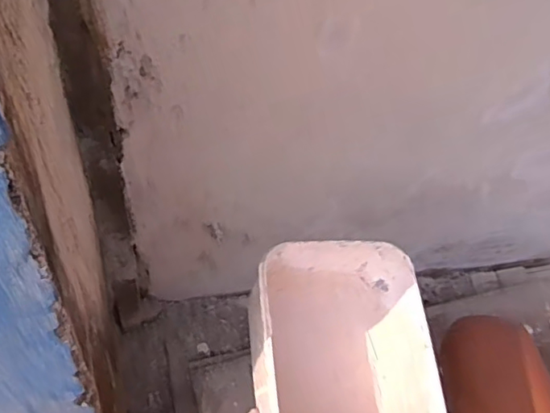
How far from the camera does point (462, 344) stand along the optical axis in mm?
679

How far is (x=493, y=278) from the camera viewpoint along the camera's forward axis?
3.155 feet

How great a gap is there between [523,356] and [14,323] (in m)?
0.578

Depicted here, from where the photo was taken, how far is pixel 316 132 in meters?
0.568

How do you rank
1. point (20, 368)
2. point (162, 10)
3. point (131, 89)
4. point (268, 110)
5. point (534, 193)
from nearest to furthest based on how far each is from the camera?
point (20, 368)
point (162, 10)
point (131, 89)
point (268, 110)
point (534, 193)

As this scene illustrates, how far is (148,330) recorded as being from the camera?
0.792m

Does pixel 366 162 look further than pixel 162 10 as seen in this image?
Yes

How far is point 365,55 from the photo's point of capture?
50.6 centimetres

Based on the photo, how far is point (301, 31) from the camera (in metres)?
0.467

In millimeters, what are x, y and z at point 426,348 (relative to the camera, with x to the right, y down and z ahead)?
(121, 116, 451)

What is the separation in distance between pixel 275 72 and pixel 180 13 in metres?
0.103

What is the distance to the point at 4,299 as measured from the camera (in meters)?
0.230

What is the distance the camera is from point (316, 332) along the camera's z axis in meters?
0.519

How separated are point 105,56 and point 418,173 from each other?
386 mm

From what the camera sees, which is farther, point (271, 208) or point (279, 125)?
point (271, 208)

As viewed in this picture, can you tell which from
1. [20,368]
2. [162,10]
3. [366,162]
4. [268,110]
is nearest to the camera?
[20,368]

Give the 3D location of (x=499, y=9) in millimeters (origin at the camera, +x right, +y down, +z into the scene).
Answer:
(186, -163, 497)

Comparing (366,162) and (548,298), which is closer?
(366,162)

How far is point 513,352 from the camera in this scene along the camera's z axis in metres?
0.648

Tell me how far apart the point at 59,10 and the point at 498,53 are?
38.0 cm

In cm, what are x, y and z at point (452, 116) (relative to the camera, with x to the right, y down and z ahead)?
(18.0, -9.0, 59.7)

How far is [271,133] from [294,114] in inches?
1.20

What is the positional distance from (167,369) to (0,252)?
61.7 centimetres
